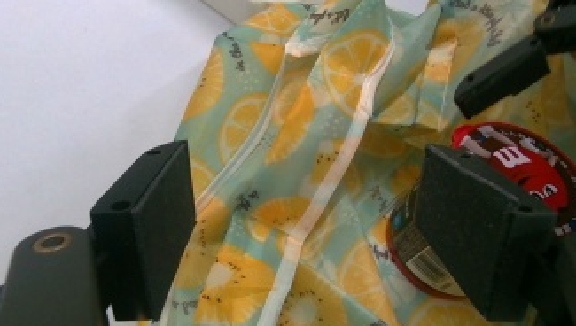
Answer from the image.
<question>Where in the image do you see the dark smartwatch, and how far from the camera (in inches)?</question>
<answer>dark smartwatch not found</answer>
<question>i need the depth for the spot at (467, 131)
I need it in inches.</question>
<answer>7.0 in</answer>
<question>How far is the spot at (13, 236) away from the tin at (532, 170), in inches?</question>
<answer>9.7 in</answer>
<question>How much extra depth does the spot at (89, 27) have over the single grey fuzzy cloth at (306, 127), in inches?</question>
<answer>not found</answer>
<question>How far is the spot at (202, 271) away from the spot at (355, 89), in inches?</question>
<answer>4.4 in</answer>
